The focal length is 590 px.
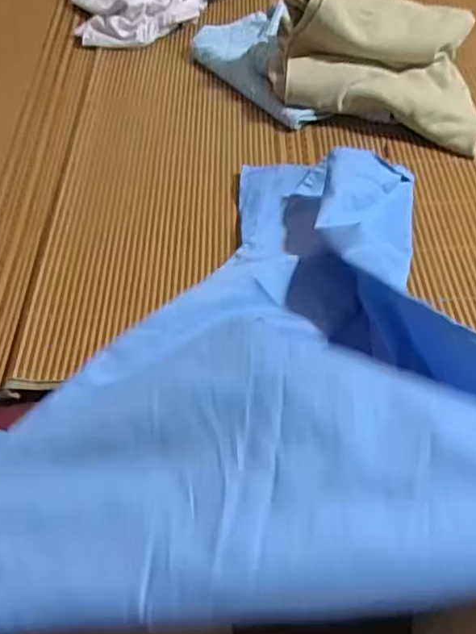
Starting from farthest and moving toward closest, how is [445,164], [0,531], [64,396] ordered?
[445,164]
[64,396]
[0,531]

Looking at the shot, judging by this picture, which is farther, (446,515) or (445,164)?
(445,164)

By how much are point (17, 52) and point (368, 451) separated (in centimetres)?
80.8

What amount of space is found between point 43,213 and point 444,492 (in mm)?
513

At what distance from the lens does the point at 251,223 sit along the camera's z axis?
62.4 cm

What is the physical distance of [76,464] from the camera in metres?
0.38

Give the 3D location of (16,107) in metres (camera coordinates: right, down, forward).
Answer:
(-0.296, -0.279, 0.783)

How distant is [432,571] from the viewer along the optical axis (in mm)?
314

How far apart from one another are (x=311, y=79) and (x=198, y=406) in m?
0.48

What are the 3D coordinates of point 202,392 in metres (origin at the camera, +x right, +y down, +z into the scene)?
(-0.023, 0.049, 0.376)

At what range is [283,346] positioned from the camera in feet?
1.26

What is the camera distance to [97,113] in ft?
2.52

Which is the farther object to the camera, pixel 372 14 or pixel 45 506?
pixel 372 14

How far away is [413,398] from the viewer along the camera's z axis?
0.36 m

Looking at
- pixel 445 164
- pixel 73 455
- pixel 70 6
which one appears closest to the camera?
pixel 73 455

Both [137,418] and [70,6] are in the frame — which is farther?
[70,6]

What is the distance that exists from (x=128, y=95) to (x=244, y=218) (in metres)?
0.29

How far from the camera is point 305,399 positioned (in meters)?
0.36

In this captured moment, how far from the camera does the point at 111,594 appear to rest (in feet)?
1.04

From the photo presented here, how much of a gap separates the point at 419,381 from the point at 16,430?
0.955 ft

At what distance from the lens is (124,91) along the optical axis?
80.0 centimetres

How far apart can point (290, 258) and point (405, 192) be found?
6.41 inches

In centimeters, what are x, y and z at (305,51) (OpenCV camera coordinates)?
(7.9, -31.5, 71.6)
